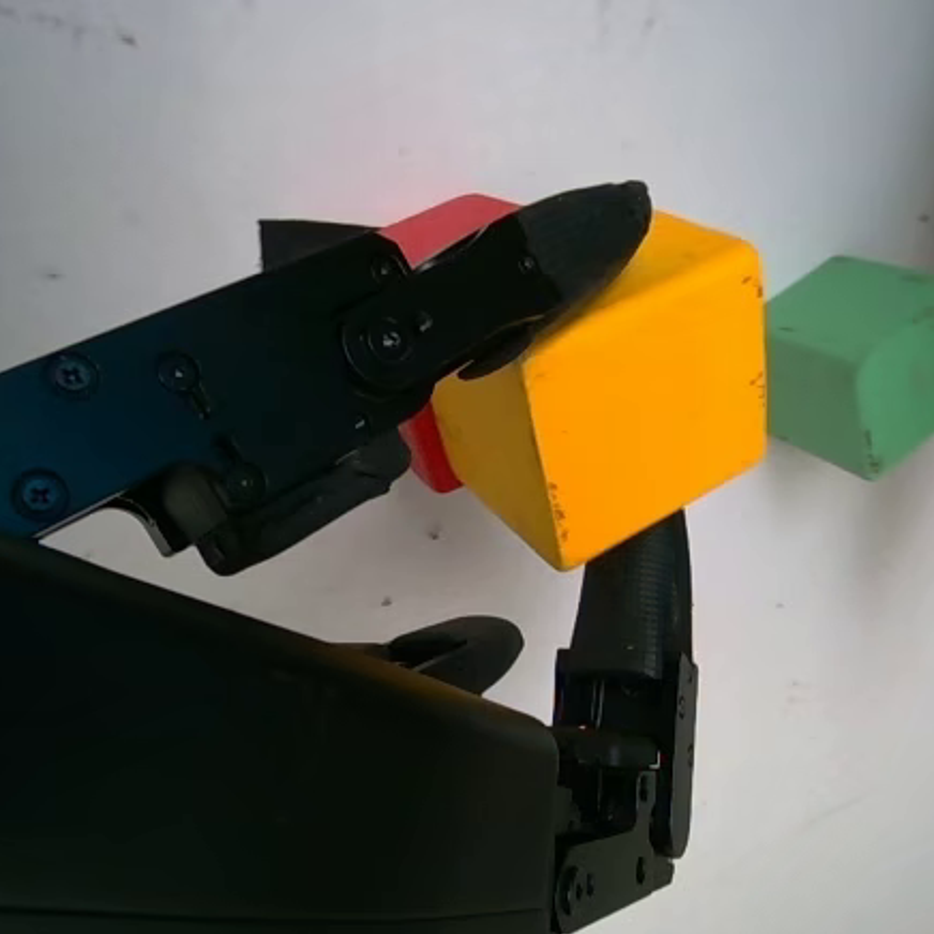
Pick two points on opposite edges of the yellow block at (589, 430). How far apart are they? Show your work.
True size ≈ 6.3 cm
Opposite edges: (494, 508), (761, 291)
Size in pixels = √((761 − 494)² + (508 − 291)²) = 344 px
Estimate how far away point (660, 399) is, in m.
0.146
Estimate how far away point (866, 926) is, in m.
0.552
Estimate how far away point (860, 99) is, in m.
0.263
